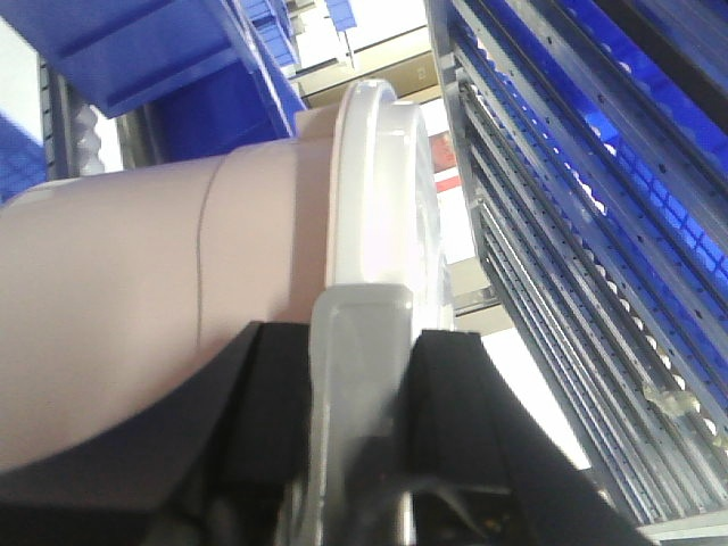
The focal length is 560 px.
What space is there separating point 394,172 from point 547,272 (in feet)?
3.311

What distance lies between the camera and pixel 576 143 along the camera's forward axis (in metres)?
0.736

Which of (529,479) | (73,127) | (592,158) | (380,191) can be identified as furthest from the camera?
(592,158)

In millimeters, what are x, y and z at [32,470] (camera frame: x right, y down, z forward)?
(-36, 25, 64)

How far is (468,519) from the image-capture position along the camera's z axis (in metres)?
0.074

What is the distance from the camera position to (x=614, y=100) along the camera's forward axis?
0.571 metres

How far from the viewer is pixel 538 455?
7.7cm

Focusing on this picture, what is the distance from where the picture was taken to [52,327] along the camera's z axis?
15.1 centimetres

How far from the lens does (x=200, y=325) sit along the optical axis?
0.141 m

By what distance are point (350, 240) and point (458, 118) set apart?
1.231 metres

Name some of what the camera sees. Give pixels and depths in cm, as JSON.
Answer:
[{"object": "grey handle", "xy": [358, 340], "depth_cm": 10.2}]

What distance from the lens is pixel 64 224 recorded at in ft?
0.544

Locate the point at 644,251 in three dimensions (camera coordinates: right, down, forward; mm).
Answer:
(336, 5, 650)

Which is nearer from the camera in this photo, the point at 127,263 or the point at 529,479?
the point at 529,479

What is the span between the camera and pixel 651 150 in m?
0.532

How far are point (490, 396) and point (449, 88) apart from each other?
3.951 ft

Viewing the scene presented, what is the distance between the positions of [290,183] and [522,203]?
1.016 m

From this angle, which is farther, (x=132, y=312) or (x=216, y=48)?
(x=216, y=48)
